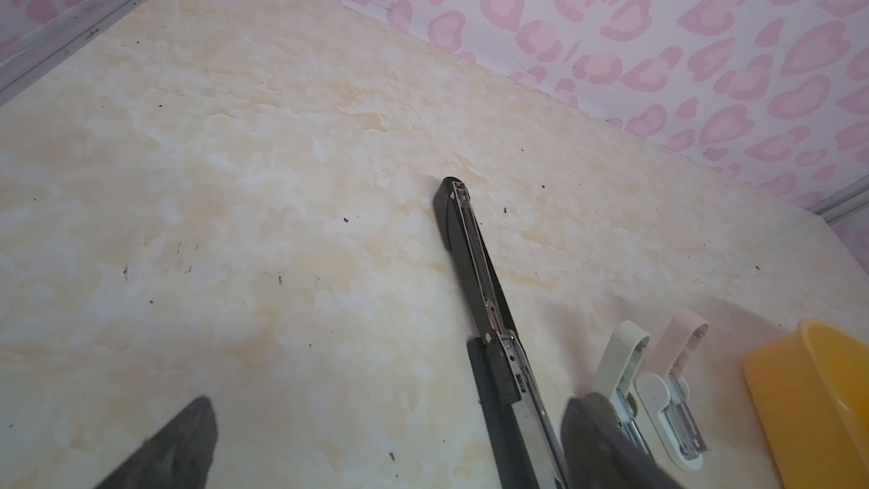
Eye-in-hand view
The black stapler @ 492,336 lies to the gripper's right.
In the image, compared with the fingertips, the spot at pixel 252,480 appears lower.
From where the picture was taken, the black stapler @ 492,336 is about 10.4 in away.
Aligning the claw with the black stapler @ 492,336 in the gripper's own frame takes 3.2 in right and 4.2 in down.
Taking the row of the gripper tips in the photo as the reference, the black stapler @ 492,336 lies above it.
